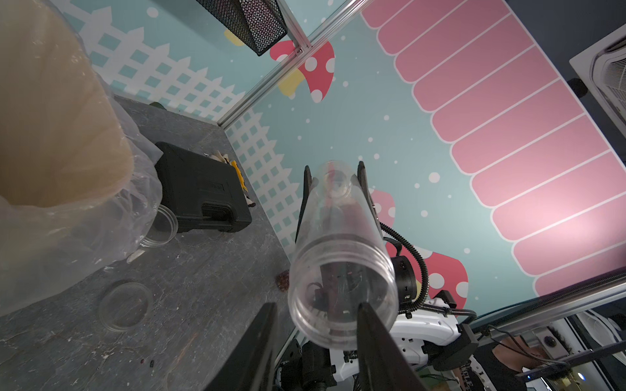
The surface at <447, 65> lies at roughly 24.9 inches from the camera.
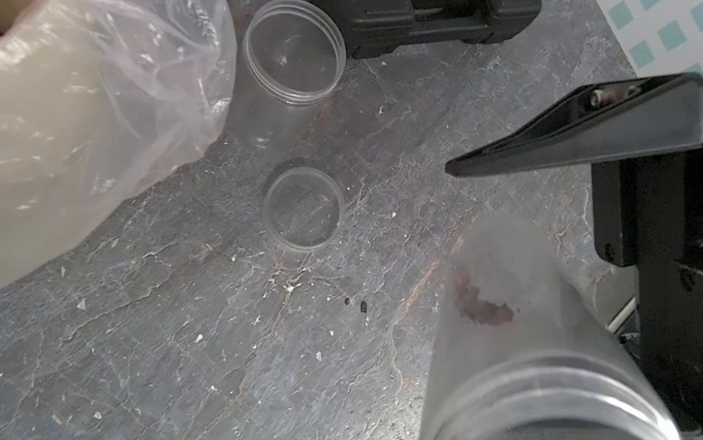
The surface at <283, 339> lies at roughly 15.8 inches from the camera.
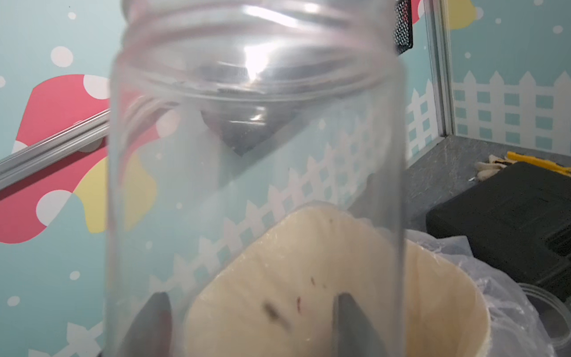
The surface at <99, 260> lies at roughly 19.0 inches from the camera.
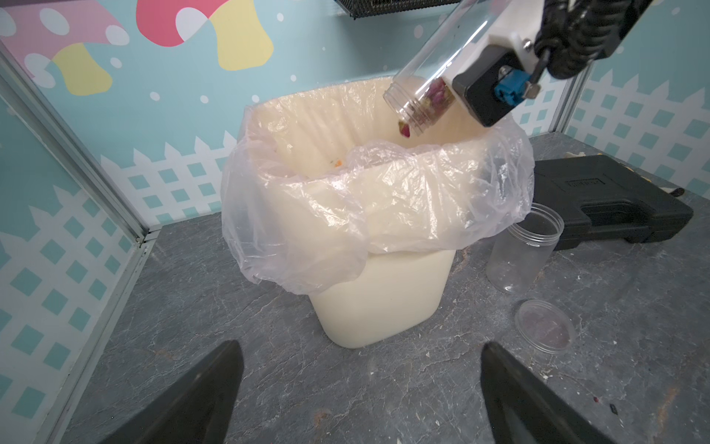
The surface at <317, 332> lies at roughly 14.1 inches from the camera.
